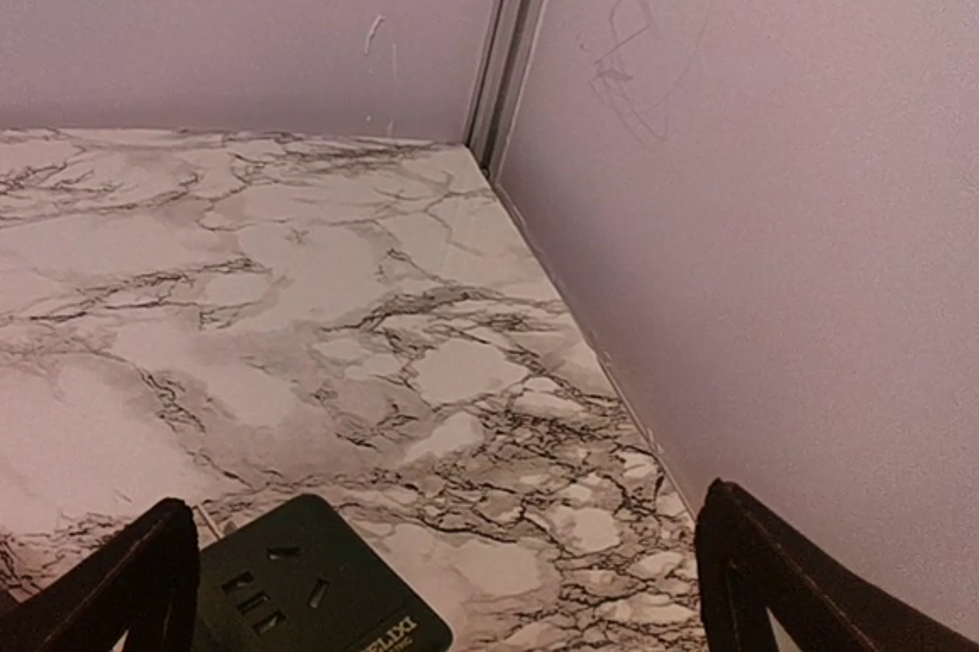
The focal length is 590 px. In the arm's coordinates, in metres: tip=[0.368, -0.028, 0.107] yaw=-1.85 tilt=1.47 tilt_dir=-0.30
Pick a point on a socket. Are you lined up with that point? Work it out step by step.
Socket: at (292, 583)
Spot straight below the gripper: (407, 624)
Error right in the picture: about -0.028 m
Error up in the picture: about 0.008 m
Picture right, in the arm's axes = (cos(yaw), sin(yaw)) = (cos(-1.85), sin(-1.85)) = (-0.276, -0.961)
Picture up, in the arm's axes = (-sin(yaw), cos(yaw)) = (0.961, -0.276)
Move = error right * picture right + error up * picture up = -0.028 * (-0.276, -0.961) + 0.008 * (0.961, -0.276) = (0.015, 0.025) m
Goal = tip + move = (0.368, -0.028) + (0.015, 0.025) = (0.383, -0.003) m
Distance to move = sqrt(0.015^2 + 0.025^2) = 0.029 m
Lined up (within 0.02 m)? 0.029 >= 0.02, so no
